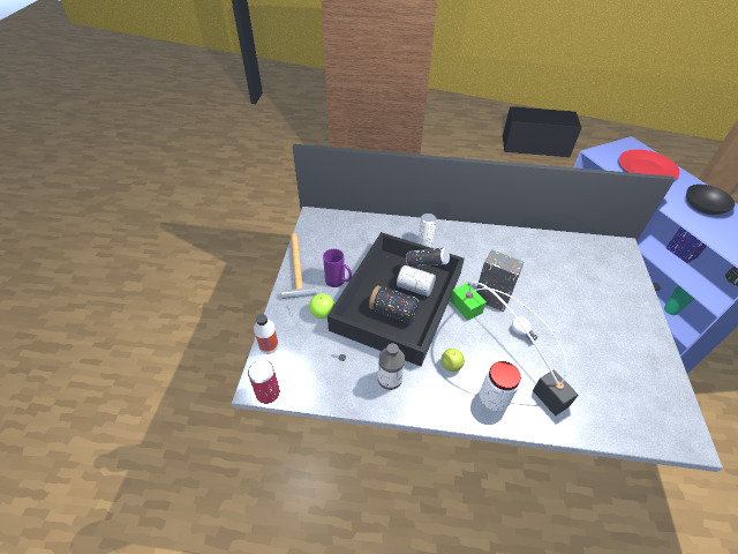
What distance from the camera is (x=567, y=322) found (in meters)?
1.411

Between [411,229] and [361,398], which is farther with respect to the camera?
[411,229]

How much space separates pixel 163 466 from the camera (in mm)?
1739

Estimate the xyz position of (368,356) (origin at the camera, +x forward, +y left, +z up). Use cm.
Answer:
(132.1, 0.2, -23.1)

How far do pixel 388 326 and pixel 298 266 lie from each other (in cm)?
37.7

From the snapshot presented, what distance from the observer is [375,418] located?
3.915 ft

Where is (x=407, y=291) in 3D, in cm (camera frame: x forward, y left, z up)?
(148.4, -12.7, -4.7)

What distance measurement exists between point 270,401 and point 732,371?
209.7cm

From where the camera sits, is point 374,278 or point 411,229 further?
point 411,229

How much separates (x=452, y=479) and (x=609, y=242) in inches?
41.70

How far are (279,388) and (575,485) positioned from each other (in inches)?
48.48

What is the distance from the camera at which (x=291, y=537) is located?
1.584 meters

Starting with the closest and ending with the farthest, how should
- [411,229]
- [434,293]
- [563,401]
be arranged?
[563,401] → [434,293] → [411,229]

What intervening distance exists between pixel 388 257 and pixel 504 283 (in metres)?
0.420

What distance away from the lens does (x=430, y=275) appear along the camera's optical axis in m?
1.435

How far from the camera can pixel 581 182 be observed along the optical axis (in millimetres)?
1532

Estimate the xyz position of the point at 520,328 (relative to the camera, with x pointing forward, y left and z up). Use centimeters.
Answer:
(134.4, -45.1, -15.3)

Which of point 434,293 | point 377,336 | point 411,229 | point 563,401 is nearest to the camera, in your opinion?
point 563,401

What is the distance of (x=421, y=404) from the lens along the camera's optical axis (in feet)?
4.006

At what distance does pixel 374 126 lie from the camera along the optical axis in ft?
8.629

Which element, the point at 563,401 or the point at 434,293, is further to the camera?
the point at 434,293

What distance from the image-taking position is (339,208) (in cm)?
175.5

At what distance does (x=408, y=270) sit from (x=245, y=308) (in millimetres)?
1116
